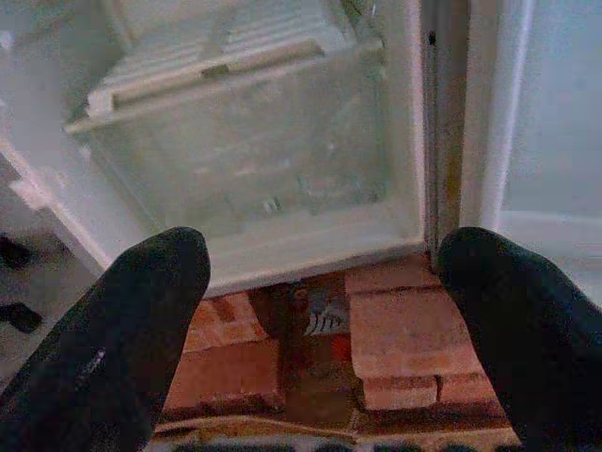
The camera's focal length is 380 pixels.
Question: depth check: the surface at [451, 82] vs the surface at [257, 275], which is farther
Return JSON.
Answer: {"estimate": "surface at [257, 275]"}

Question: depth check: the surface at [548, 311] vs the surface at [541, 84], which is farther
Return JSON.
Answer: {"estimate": "surface at [541, 84]"}

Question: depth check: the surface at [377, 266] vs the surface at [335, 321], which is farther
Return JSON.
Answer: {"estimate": "surface at [335, 321]"}

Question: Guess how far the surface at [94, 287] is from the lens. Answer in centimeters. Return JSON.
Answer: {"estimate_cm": 7}

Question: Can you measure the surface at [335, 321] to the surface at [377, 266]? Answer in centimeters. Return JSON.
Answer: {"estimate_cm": 21}

